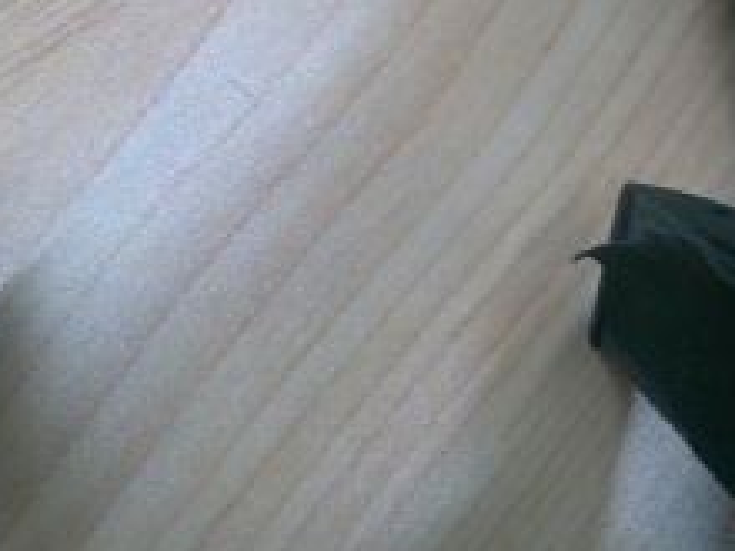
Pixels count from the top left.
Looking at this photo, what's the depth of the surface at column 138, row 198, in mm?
It's about 102 mm away.
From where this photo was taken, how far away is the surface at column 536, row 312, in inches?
Somewhere near 4.2 in.
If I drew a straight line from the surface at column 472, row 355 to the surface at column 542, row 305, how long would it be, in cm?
That's roughly 1.3 cm.
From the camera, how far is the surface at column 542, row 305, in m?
0.106 m, roughly.
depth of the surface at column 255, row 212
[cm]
10.4 cm, roughly.
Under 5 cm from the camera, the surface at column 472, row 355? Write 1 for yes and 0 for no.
0
